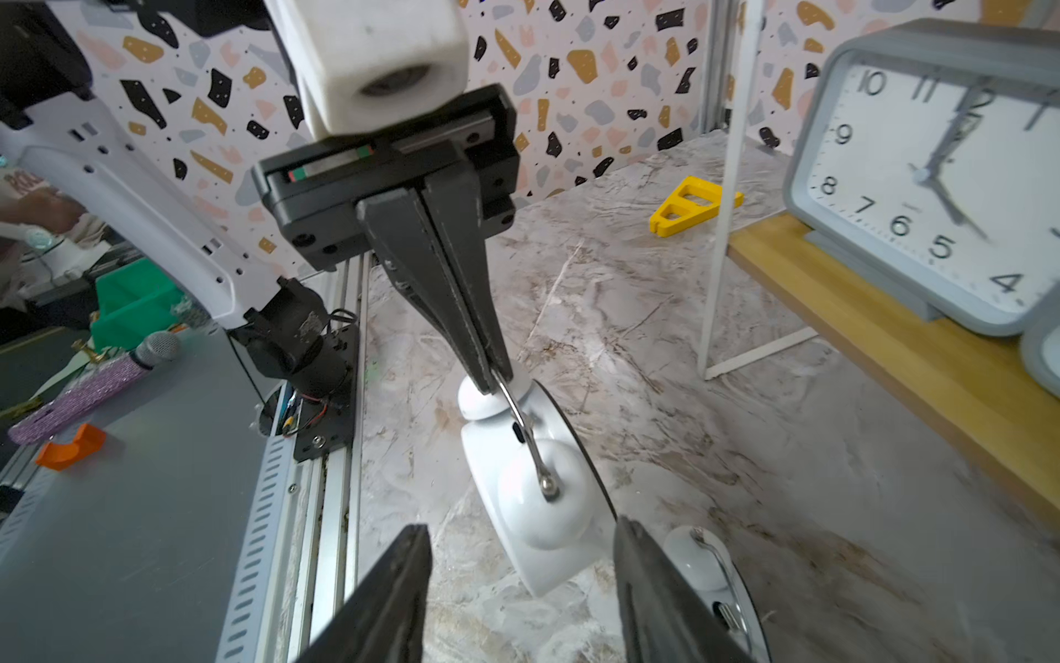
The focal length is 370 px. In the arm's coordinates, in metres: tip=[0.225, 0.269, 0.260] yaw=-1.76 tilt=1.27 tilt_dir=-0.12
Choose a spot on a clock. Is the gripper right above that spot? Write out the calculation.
Clock: at (922, 180)
Spot straight below the gripper: below the picture
Error right in the picture: about 0.206 m
Error up in the picture: about 0.158 m
Picture right, in the arm's axes = (cos(yaw), sin(yaw)) = (cos(-1.76), sin(-1.76)) = (-0.188, -0.982)
Picture up, in the arm's axes = (-sin(yaw), cos(yaw)) = (0.982, -0.188)
Move = error right * picture right + error up * picture up = 0.206 * (-0.188, -0.982) + 0.158 * (0.982, -0.188) = (0.116, -0.232) m
Target = tip + move = (0.225, 0.269) + (0.116, -0.232) = (0.341, 0.037) m
Length of the move = sqrt(0.116^2 + (-0.232)^2) = 0.259 m
Lined up (within 0.02 m)? 0.259 >= 0.02, so no
